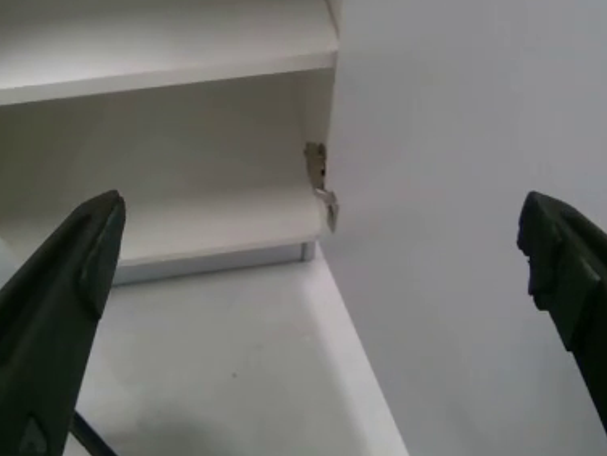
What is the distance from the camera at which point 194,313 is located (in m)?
0.728

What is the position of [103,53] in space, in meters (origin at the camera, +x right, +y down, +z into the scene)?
(-0.165, -0.144, 0.426)

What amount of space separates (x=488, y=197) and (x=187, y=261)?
538 millimetres

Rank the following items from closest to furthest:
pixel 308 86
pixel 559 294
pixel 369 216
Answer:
1. pixel 559 294
2. pixel 369 216
3. pixel 308 86

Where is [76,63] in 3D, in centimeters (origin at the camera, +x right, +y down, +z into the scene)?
(-18.6, -13.4, 42.0)

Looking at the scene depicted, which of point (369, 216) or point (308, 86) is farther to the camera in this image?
point (308, 86)

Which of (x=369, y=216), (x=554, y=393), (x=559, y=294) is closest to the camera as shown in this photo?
(x=559, y=294)

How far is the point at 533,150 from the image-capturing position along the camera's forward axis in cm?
22.6

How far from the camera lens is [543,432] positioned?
278 mm

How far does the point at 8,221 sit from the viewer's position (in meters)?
0.657

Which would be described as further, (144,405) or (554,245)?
(144,405)

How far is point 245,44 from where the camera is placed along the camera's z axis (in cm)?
43.2

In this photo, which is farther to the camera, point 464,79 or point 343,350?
point 343,350

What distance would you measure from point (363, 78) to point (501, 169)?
0.171 m

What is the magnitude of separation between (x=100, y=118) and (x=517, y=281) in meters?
0.655

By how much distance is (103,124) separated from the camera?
74.3 centimetres

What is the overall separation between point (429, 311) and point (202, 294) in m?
0.430

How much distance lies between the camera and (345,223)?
541 mm

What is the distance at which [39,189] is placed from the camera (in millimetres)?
683

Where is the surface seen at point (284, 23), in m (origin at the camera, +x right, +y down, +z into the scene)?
(-0.017, -0.175, 0.446)

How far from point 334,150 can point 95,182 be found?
0.350 meters

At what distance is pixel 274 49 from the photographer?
430 millimetres

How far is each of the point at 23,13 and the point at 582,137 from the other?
1.518ft
